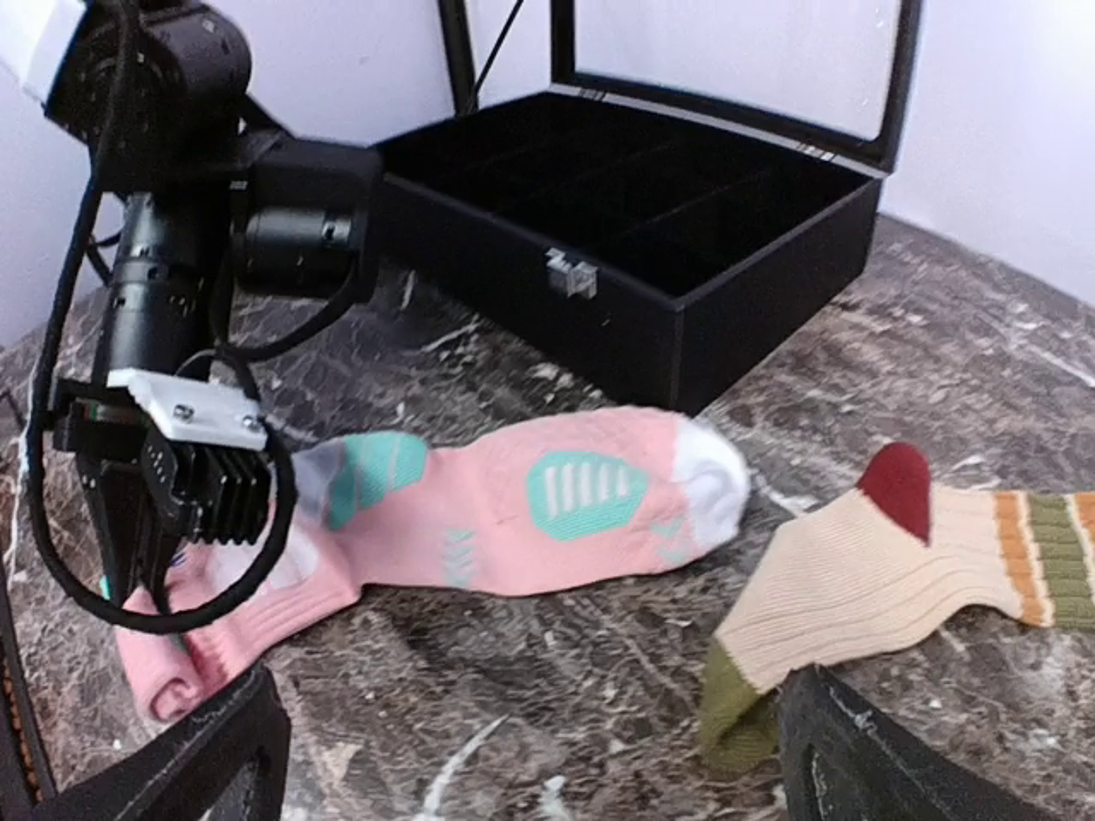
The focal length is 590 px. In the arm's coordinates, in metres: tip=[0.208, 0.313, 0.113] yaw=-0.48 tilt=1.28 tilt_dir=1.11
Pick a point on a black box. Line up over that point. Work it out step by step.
Black box: pixel (656, 243)
Where the gripper would land: (559, 805)
Error right in the picture ≈ 0.067 m
Error up in the picture ≈ 0.267 m
Picture right, in the arm's axes = (cos(yaw), sin(yaw)) = (cos(-0.48), sin(-0.48)) = (0.887, -0.462)
Picture up, in the arm's axes = (-sin(yaw), cos(yaw)) = (0.462, 0.887)
Move = error right · picture right + error up · picture up = 0.067 · (0.887, -0.462) + 0.267 · (0.462, 0.887) = (0.183, 0.206) m
New position = tip + move = (0.208, 0.313) + (0.183, 0.206) = (0.391, 0.519) m
Distance to move = √(0.183² + 0.206²) = 0.276 m
Lined up before the move (within 0.02 m)? 0.276 ≥ 0.02, so no
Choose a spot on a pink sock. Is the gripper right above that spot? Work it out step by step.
Pink sock: pixel (556, 503)
Where the gripper would land: (559, 805)
Error right in the picture ≈ 0.003 m
Error up in the picture ≈ 0.117 m
Picture right, in the arm's axes = (cos(yaw), sin(yaw)) = (cos(-0.48), sin(-0.48)) = (0.887, -0.462)
Picture up, in the arm's axes = (-sin(yaw), cos(yaw)) = (0.462, 0.887)
Move = error right · picture right + error up · picture up = 0.003 · (0.887, -0.462) + 0.117 · (0.462, 0.887) = (0.057, 0.102) m
New position = tip + move = (0.208, 0.313) + (0.057, 0.102) = (0.265, 0.415) m
Distance to move = √(0.057² + 0.102²) = 0.117 m
Lined up (within 0.02 m)? 0.117 ≥ 0.02, so no
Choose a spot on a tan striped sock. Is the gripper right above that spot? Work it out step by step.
Tan striped sock: pixel (858, 580)
Where the gripper would land: (559, 805)
Error right in the picture ≈ 0.126 m
Error up in the picture ≈ 0.074 m
Picture right, in the arm's axes = (cos(yaw), sin(yaw)) = (cos(-0.48), sin(-0.48)) = (0.887, -0.462)
Picture up, in the arm's axes = (-sin(yaw), cos(yaw)) = (0.462, 0.887)
Move = error right · picture right + error up · picture up = 0.126 · (0.887, -0.462) + 0.074 · (0.462, 0.887) = (0.146, 0.007) m
New position = tip + move = (0.208, 0.313) + (0.146, 0.007) = (0.354, 0.320) m
Distance to move = √(0.146² + 0.007²) = 0.146 m
Lined up (within 0.02 m)? 0.146 ≥ 0.02, so no
